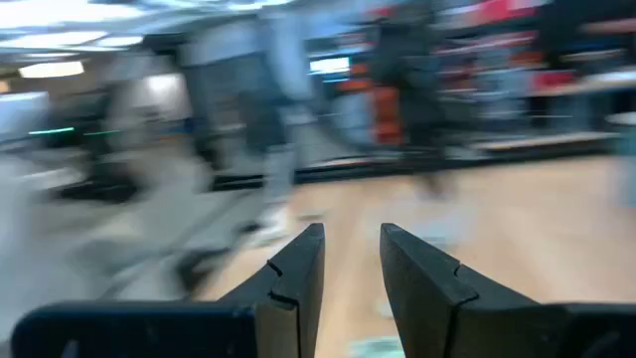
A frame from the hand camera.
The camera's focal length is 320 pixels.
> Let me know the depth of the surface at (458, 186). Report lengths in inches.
24.2
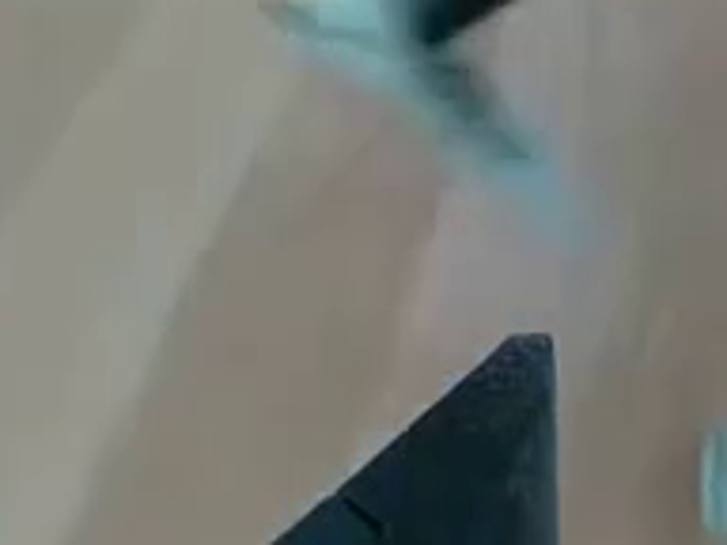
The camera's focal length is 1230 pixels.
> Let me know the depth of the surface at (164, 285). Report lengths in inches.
11.2
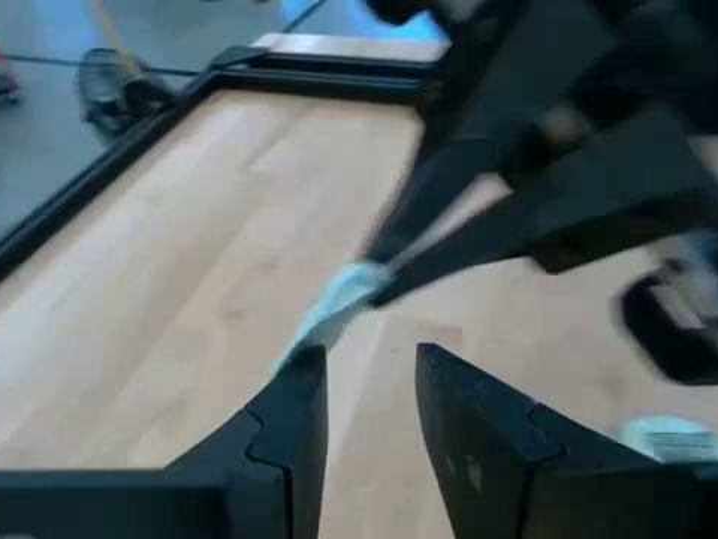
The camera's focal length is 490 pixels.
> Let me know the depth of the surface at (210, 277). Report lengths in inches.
14.3
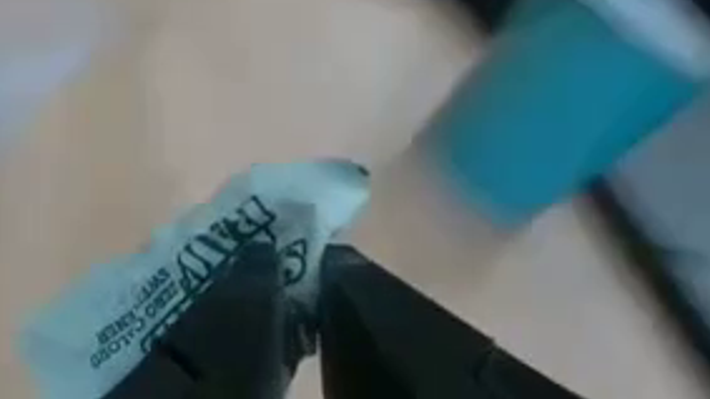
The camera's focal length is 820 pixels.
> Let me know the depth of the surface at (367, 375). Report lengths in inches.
3.3
